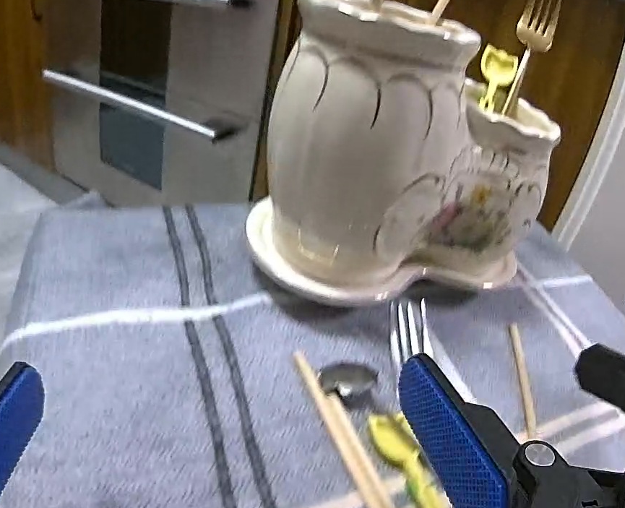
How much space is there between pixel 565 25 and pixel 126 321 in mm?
514

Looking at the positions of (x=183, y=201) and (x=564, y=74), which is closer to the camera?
(x=564, y=74)

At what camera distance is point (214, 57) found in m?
0.626

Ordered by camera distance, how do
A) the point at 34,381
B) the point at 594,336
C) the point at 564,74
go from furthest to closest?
the point at 564,74 > the point at 594,336 > the point at 34,381

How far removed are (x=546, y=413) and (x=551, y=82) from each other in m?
0.382

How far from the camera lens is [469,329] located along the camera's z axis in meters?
0.258

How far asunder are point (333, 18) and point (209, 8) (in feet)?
1.756

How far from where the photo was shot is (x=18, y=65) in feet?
2.856

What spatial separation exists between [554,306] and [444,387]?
0.246 meters

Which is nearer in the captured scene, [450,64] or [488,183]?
[450,64]

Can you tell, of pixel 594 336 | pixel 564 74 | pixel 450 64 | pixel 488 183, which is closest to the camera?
pixel 450 64

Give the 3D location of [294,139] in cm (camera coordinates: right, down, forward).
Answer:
(-0.7, -5.0, 19.1)

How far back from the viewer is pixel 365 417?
7.59 inches

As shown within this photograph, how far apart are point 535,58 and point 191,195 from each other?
24.03 inches

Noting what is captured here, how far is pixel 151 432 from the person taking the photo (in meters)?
0.158

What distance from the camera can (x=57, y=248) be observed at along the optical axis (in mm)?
226

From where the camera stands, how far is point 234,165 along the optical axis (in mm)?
707

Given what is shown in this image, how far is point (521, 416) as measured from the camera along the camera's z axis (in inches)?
8.32

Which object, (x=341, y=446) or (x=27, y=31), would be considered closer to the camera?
(x=341, y=446)

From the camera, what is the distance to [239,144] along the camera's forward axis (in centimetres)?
68.5

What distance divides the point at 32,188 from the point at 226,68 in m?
0.807

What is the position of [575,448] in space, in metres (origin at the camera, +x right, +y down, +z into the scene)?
(0.151, 0.105, 0.198)

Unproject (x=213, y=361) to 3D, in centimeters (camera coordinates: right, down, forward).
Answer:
(-4.4, 4.9, 19.5)
